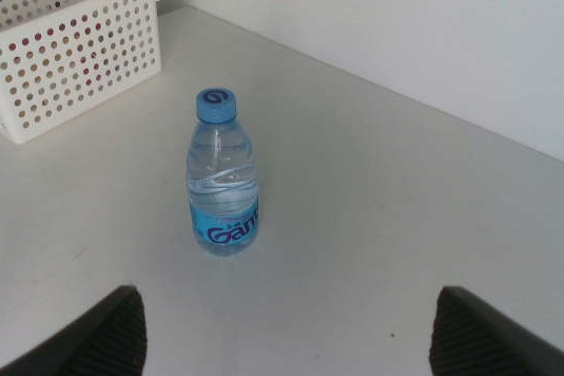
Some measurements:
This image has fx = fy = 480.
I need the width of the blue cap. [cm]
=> 3
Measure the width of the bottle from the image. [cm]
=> 6
